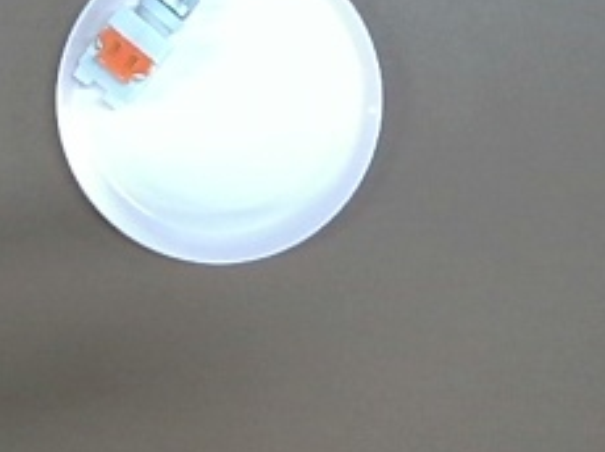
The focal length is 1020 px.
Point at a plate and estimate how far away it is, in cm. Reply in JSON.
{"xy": [259, 148], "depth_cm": 59.5}
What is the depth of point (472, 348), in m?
0.613
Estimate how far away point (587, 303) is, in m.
0.609
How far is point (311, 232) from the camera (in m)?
0.588
